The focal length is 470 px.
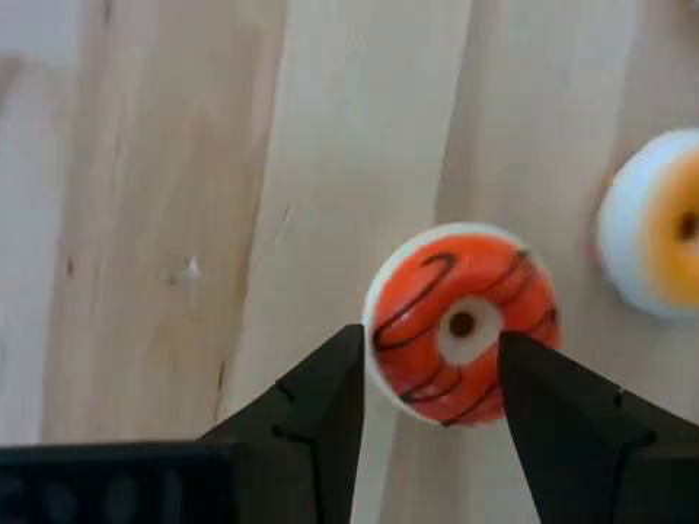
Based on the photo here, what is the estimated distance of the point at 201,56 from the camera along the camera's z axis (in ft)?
0.378

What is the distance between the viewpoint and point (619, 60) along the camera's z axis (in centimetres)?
12.7

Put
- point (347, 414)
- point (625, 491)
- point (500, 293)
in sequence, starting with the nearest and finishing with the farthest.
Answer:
point (625, 491) < point (347, 414) < point (500, 293)

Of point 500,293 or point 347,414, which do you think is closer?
point 347,414

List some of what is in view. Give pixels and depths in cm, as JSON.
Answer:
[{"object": "red donut", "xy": [460, 322], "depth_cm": 11.6}]

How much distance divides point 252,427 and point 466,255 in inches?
2.51

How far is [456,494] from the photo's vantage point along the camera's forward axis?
13.9 centimetres

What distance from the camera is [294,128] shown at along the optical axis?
120 mm

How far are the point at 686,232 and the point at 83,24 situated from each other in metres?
0.158

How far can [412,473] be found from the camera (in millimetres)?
136

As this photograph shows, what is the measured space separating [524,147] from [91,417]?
0.133 m

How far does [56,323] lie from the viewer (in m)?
0.119

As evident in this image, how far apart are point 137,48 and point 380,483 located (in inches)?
5.08

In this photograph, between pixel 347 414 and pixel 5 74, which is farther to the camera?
pixel 5 74

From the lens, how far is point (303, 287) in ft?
0.411

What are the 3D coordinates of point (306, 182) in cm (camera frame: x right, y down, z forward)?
(-1.1, -2.0, 12.2)

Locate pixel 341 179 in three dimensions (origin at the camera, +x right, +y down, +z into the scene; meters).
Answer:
(-0.002, -0.021, 0.123)

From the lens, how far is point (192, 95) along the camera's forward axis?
0.381ft
